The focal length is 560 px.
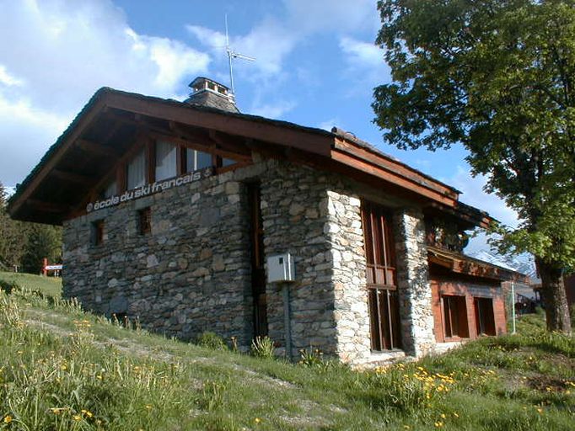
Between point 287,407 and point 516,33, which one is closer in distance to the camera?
point 287,407

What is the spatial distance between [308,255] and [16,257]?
30.8 metres

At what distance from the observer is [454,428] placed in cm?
616

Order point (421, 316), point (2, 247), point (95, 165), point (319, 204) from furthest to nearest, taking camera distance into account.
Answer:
point (2, 247) > point (95, 165) > point (421, 316) > point (319, 204)

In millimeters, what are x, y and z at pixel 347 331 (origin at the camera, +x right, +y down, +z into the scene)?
(1049, 2018, 9766)

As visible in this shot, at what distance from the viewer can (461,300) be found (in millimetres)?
14617

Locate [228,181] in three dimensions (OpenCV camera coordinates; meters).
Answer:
(-1.21, -0.70, 11.57)

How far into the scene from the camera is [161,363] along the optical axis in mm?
6902

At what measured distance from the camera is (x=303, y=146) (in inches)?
376

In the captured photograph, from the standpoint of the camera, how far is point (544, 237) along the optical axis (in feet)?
37.0

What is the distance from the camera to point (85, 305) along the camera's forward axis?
14.2 meters

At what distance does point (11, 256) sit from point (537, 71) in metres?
33.0

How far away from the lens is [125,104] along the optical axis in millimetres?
12680

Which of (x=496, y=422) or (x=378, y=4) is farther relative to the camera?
(x=378, y=4)

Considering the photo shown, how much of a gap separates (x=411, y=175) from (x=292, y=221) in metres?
2.79

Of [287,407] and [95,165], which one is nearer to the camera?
[287,407]

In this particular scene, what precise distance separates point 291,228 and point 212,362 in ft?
11.0

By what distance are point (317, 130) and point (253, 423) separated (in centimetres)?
521

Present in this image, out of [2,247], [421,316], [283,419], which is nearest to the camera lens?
[283,419]

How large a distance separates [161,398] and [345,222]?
5629 millimetres

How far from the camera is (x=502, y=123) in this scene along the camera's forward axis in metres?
12.5

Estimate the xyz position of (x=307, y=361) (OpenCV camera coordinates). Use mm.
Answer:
(331, 2443, 9367)

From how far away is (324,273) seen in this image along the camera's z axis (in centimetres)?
983
